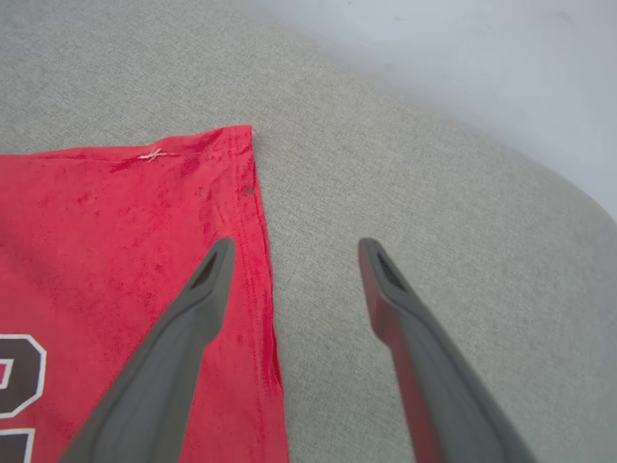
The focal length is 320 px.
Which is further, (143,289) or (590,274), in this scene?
(590,274)

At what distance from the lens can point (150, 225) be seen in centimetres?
22.0

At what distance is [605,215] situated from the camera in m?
0.364

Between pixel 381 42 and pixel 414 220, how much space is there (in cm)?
31.5

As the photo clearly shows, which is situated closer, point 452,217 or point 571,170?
point 452,217

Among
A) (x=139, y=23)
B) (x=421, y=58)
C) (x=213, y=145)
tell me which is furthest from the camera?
(x=421, y=58)

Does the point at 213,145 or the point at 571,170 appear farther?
the point at 571,170

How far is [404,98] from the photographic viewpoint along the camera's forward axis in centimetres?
34.1

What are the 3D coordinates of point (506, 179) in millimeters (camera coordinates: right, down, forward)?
(202, -53, 326)

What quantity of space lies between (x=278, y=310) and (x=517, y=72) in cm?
43.3

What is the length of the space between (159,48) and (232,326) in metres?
0.264

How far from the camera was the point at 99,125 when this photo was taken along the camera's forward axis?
9.46 inches

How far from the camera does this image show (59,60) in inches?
10.00

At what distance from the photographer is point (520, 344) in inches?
10.31

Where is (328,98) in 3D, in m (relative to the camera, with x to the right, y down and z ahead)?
(0.019, -0.131, 0.307)

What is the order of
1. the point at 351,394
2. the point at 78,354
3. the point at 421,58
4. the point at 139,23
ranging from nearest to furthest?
the point at 78,354 < the point at 351,394 < the point at 139,23 < the point at 421,58

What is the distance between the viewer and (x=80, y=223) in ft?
0.689

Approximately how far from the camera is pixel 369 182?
0.910 ft

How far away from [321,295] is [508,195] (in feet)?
0.729

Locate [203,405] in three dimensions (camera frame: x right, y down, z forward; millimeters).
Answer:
(-66, 109, 193)

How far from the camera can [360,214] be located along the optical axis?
0.263 meters

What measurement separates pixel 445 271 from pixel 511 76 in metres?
0.320

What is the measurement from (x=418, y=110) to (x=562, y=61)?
0.207 m
